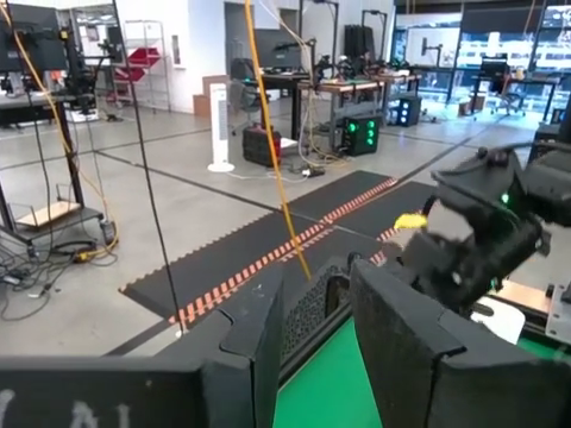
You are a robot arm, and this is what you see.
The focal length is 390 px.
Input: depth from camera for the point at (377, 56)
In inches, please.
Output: about 218.8 inches
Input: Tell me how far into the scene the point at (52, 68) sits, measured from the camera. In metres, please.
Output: about 2.290 metres
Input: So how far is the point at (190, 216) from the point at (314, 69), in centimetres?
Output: about 259.9 centimetres
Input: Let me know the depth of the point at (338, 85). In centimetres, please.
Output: about 464.4 centimetres
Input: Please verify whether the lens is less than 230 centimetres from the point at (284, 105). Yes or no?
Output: no
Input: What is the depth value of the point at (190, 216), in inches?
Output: about 120.7 inches
